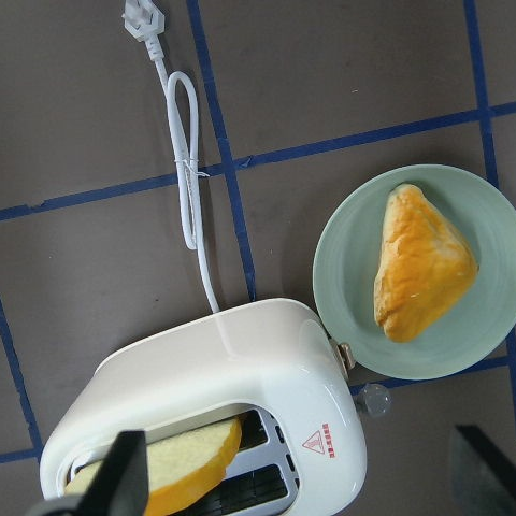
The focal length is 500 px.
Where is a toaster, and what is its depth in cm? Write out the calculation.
Location: (261, 360)
Edges: (71, 407), (354, 407)
Span in the image = 354 - 71 = 283 px
Actual span ≈ 19.7 cm
Depth = focal length * actual span / span in the image = 500 * 19.7 / 283 = 34.8 cm
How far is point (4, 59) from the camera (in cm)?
43.9
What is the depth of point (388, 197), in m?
0.449
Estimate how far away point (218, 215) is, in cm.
46.3
